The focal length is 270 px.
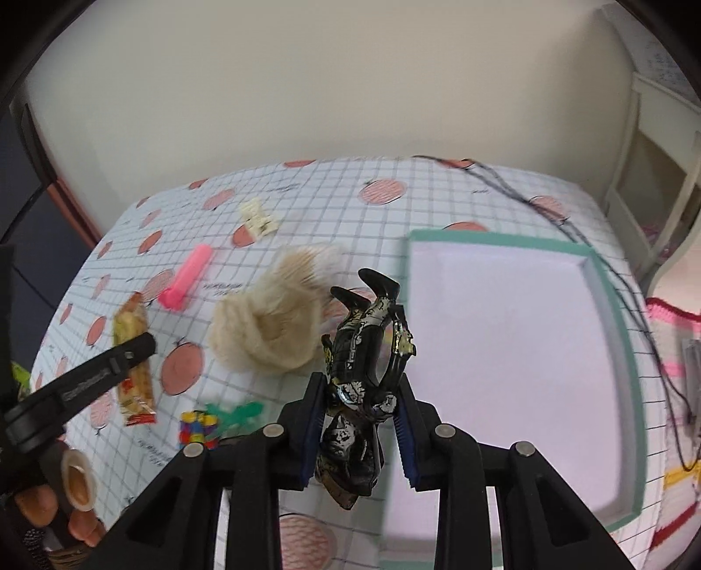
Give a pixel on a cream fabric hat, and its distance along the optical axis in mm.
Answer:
[267, 333], 230 mm

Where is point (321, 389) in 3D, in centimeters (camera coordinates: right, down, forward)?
(-1.4, 3.3, 10.6)

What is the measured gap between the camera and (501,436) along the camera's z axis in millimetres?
170

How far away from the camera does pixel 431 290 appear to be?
254mm

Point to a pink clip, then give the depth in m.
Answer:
(186, 280), 0.309 m

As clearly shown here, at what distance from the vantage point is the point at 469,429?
0.179m

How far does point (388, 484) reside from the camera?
6.62 inches

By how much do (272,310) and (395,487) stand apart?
0.176 m

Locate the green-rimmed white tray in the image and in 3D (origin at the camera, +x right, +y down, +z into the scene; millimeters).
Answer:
(495,244), at (150, -70, 256)

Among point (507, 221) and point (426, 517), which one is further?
point (507, 221)

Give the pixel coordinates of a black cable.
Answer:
(569, 228)

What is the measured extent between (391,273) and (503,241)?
12.9 centimetres

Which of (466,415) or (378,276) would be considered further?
(466,415)

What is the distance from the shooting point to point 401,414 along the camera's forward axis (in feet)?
0.308

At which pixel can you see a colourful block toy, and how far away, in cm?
(197, 431), 17.5 cm

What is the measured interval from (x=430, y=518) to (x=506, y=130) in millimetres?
564

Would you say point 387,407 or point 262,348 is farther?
point 262,348

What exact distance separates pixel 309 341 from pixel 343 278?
0.280ft

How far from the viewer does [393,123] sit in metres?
0.410

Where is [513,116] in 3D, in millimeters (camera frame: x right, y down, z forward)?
(282, -342, 325)

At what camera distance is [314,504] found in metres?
0.165

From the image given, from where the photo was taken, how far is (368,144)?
1.505 feet

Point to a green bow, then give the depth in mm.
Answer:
[236,412], 202 mm
